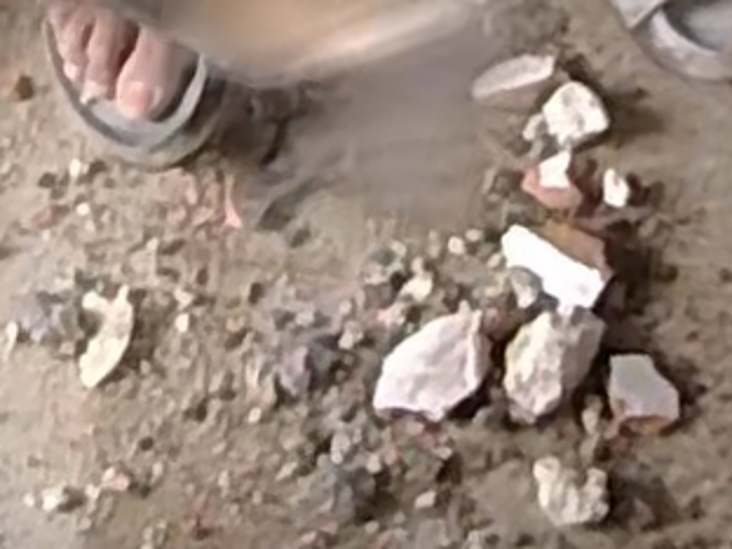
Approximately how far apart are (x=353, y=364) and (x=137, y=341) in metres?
0.103

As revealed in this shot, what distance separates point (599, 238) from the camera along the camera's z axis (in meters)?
0.782

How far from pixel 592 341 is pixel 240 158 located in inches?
7.36

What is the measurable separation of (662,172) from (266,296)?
202 millimetres

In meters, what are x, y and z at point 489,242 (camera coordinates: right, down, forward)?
(0.058, -0.015, 0.785)

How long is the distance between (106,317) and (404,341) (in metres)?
0.141

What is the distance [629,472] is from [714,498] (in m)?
0.041

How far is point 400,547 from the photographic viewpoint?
2.415 feet

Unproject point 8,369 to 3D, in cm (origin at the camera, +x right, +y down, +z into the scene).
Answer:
(-17.0, 4.5, 73.6)

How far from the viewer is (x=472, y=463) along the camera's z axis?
0.748 m

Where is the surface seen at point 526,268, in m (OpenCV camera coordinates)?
(0.075, -0.002, 0.781)

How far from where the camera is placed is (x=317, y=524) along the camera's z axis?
2.403 ft

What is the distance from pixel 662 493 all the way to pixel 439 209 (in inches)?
6.66

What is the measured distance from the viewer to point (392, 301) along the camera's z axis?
0.768 metres

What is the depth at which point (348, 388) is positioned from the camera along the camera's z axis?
0.752 m

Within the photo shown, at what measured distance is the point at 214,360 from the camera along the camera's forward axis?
0.752 m

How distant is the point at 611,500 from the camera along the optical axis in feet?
2.460

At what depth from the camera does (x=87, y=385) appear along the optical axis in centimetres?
73.7
